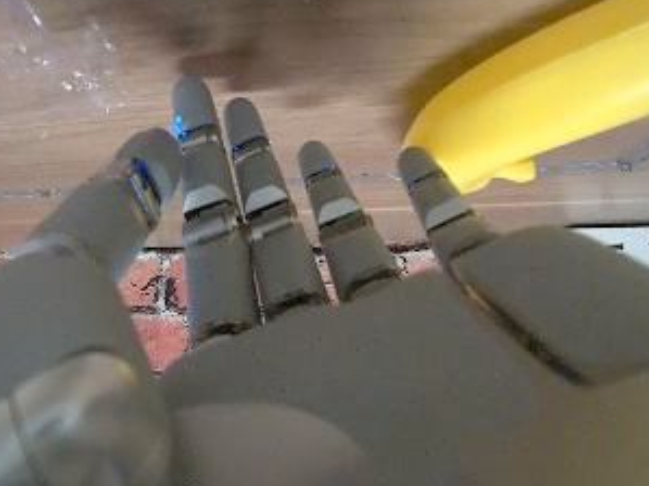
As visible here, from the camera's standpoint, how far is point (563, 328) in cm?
6.9

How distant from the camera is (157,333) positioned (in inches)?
22.79

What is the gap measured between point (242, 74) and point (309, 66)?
0.085 feet

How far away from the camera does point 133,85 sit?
18.0cm

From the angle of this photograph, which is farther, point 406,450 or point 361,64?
point 361,64

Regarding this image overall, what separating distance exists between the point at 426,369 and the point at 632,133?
0.264 metres

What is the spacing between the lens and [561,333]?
69 mm

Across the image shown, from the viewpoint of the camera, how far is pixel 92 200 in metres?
0.087

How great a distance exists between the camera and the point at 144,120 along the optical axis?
21.4 cm

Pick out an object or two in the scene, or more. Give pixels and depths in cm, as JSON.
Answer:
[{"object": "banana", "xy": [624, 44], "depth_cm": 14.3}]

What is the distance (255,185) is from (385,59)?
8.1cm

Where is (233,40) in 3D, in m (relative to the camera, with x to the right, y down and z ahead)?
(-0.031, -0.063, 0.156)

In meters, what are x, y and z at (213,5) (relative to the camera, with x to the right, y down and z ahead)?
(-0.034, -0.066, 0.137)

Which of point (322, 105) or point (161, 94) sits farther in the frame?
point (322, 105)

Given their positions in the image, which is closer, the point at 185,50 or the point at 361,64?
the point at 185,50

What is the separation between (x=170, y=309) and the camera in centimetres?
58.2

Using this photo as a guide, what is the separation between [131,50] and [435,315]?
0.450 feet

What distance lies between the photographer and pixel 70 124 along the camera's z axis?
0.212 metres
